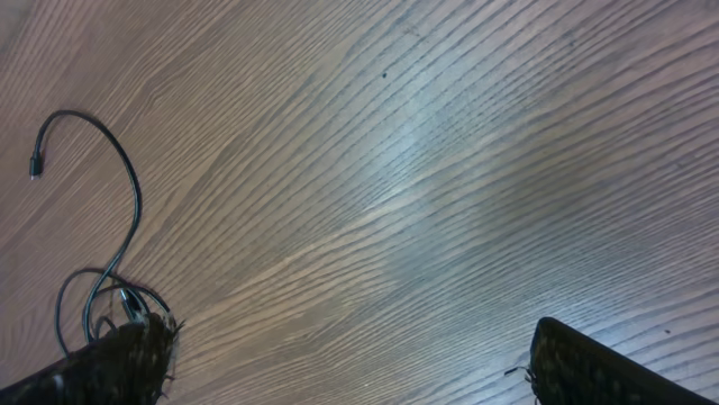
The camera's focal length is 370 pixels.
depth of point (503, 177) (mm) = 271
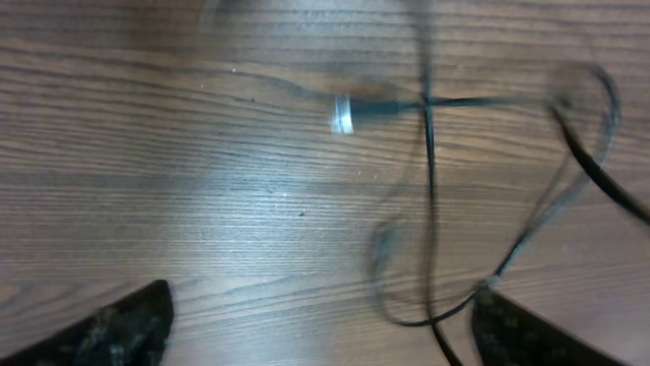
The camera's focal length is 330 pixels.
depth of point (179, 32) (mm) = 165
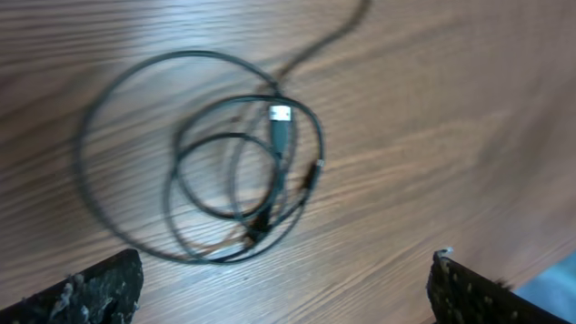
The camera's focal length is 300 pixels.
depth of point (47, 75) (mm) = 184
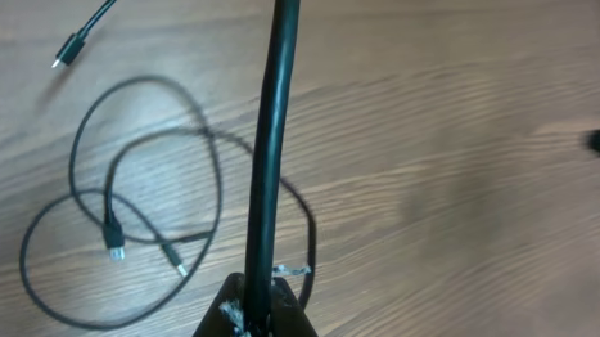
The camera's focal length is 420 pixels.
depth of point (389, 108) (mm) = 565
